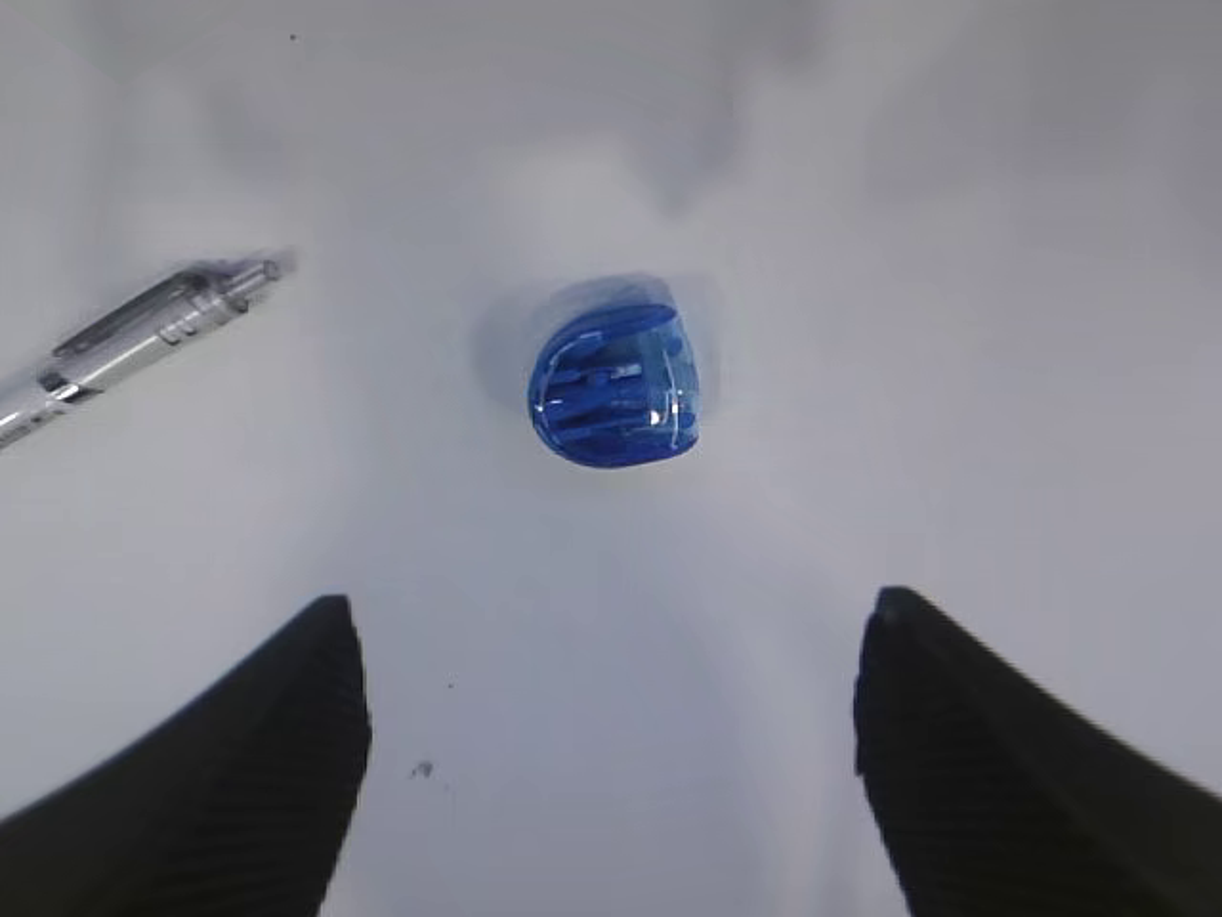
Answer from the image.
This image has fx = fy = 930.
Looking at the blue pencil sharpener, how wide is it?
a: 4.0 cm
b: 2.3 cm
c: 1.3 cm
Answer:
a
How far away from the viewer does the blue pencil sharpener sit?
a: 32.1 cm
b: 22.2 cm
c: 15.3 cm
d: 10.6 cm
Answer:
b
